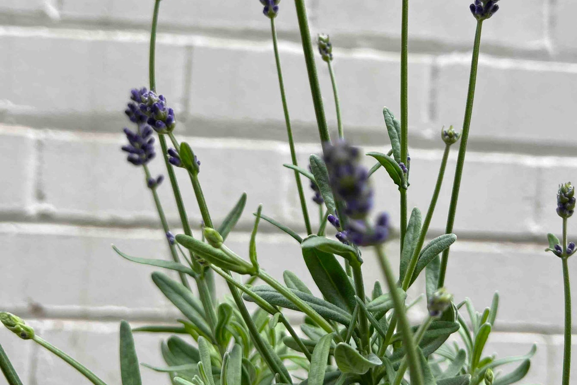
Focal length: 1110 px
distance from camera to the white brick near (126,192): 103.4 centimeters.
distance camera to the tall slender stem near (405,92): 51.7 centimeters.
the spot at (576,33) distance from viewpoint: 108.7 centimeters.
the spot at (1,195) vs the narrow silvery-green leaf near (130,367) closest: The narrow silvery-green leaf near (130,367).
